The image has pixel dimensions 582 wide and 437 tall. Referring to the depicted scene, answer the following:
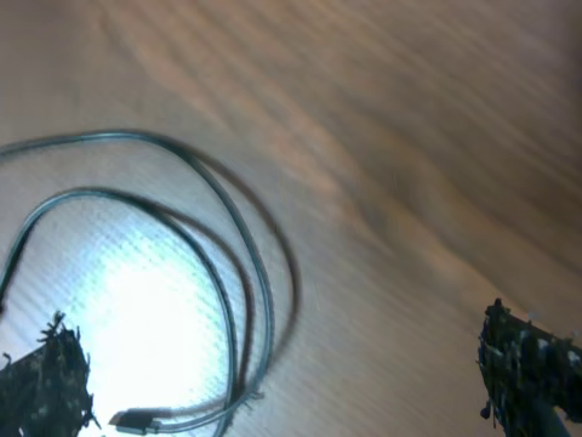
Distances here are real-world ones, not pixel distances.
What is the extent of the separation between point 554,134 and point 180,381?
0.774 ft

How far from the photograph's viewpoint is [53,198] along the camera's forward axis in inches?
8.77

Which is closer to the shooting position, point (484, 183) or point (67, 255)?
point (484, 183)

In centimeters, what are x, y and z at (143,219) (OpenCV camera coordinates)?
(-8.4, 0.0, 21.9)

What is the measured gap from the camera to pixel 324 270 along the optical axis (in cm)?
21.1

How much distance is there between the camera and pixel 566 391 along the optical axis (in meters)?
0.069

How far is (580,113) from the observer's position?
19.6 cm

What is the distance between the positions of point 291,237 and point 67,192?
13.3 centimetres

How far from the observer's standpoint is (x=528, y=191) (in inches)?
7.88

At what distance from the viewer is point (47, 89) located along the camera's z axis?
0.221 meters

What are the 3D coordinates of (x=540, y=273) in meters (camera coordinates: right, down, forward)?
(0.124, 0.027, 0.201)

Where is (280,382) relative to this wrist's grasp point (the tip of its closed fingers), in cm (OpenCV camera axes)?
(-0.1, 5.6, 12.1)

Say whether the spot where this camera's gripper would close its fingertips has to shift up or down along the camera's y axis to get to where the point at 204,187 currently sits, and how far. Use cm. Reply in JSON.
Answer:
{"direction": "up", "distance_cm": 5.1}

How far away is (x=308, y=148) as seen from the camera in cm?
20.9

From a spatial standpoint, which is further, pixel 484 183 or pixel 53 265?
pixel 53 265

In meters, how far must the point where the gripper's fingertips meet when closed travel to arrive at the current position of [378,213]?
0.128

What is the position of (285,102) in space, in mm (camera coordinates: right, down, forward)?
(-3, -62, 209)

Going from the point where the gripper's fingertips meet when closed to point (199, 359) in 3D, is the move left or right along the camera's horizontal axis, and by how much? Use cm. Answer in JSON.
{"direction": "left", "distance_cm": 4.7}

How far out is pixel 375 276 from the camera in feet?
0.684

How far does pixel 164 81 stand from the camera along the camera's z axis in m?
0.215

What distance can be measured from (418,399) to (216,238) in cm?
13.7

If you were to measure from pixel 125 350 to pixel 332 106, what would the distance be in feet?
0.591

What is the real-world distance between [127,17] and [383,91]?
0.148m

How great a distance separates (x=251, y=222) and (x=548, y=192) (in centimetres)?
15.0
